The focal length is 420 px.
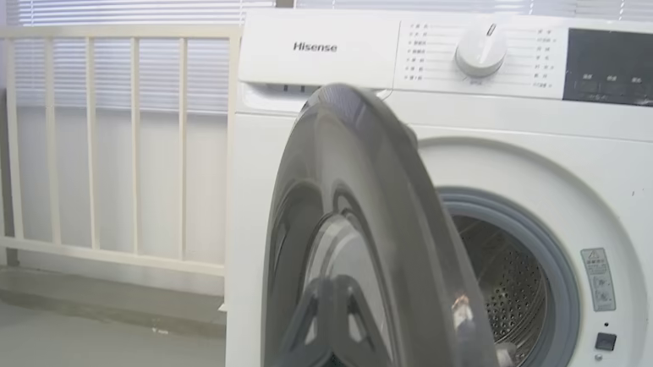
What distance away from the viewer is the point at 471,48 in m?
0.48

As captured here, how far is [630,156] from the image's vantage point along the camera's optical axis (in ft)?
1.50

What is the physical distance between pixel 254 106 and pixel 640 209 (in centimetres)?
47.9

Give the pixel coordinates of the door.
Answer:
(384, 263)

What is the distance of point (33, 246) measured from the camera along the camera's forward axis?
5.187 ft

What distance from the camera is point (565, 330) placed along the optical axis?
1.606 ft

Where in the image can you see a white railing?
(130, 136)

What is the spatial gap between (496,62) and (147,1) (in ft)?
4.24

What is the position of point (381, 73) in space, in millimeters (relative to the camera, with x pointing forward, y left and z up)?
(517, -68, 133)

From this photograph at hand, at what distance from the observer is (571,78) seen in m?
0.47

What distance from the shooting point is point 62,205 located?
1.57 meters

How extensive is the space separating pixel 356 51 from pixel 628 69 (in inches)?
12.21

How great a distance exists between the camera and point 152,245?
4.962 feet

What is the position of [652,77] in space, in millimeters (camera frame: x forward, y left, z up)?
(454, -366, 120)

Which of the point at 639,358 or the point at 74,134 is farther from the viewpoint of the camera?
the point at 74,134

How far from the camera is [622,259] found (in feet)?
1.54

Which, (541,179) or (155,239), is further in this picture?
(155,239)

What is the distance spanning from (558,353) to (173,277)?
55.87 inches
